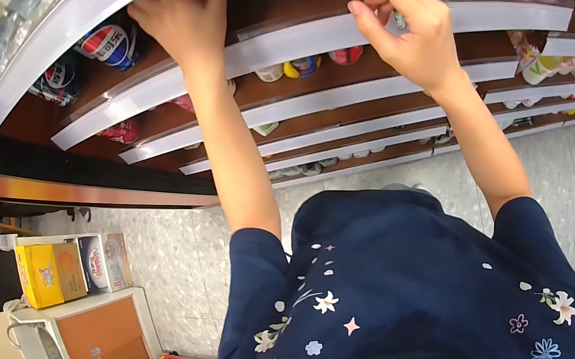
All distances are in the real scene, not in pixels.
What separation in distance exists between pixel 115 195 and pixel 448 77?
2053mm

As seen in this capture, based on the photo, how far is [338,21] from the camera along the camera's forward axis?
24.6cm

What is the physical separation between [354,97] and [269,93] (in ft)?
0.560

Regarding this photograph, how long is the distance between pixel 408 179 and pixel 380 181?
6.19 inches

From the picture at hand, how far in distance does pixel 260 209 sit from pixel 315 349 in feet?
0.587

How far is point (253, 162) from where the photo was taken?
0.314 m

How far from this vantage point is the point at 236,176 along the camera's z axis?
0.310 metres

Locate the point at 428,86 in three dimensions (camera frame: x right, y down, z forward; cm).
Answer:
(12.2, -8.3, 21.1)

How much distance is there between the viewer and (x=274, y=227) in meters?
0.359

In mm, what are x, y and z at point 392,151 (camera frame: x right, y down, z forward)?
(488, -129, 1220)

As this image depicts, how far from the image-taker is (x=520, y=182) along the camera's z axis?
25.0 cm

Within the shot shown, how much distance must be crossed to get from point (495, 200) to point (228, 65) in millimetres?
387

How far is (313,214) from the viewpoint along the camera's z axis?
20.09 inches

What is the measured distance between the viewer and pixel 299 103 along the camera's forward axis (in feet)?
1.553

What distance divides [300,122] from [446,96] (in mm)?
534

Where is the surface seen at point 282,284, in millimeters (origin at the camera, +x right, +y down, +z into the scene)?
(-8, 117, 293)

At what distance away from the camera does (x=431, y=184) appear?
1.340 m

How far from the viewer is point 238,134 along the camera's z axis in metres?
0.286
